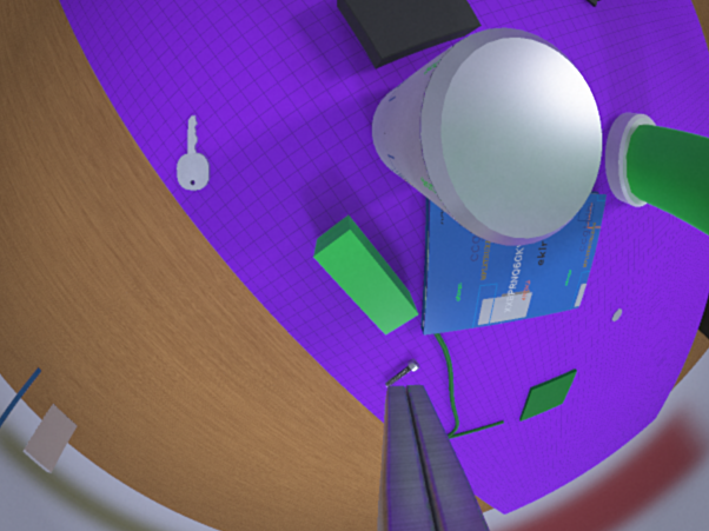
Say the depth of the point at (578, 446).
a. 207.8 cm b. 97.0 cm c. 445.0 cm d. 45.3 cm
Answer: d.
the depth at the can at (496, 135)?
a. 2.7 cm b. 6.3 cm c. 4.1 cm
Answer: b.
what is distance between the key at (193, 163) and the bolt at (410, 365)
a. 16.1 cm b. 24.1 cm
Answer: b.
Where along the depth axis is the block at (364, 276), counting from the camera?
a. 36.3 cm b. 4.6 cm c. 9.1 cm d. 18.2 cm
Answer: d.
